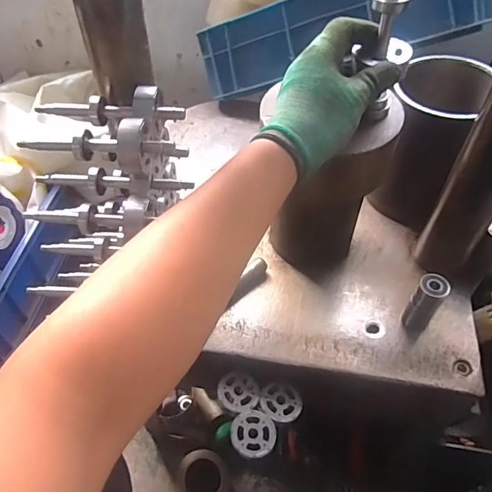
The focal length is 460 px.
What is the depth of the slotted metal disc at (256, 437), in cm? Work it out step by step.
Endpoints: (253, 409), (253, 458)
True span ~ 5.8 cm
Span in the image = 458 - 409 = 49 px
Depth = focal length * true span / span in the image = 460 * 5.8 / 49 = 54.4 cm
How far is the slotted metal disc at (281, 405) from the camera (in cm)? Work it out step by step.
Endpoints: (259, 402), (303, 402)
True span ~ 5.4 cm
Span in the image = 303 - 259 = 44 px
Depth = focal length * true span / span in the image = 460 * 5.4 / 44 = 56.5 cm
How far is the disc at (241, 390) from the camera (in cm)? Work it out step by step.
Endpoints: (216, 392), (260, 392)
True span ~ 5.4 cm
Span in the image = 260 - 216 = 44 px
Depth = focal length * true span / span in the image = 460 * 5.4 / 44 = 56.5 cm
